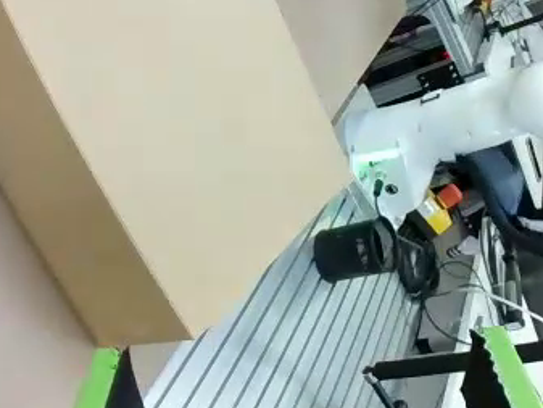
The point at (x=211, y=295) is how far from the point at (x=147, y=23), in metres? 0.160 metres
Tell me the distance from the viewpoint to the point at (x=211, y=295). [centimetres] 32.8 centimetres
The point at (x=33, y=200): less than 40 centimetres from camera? Yes
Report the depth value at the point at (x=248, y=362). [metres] 0.685 metres
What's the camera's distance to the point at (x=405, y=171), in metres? 0.960 metres
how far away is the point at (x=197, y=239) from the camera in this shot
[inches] 12.8 inches
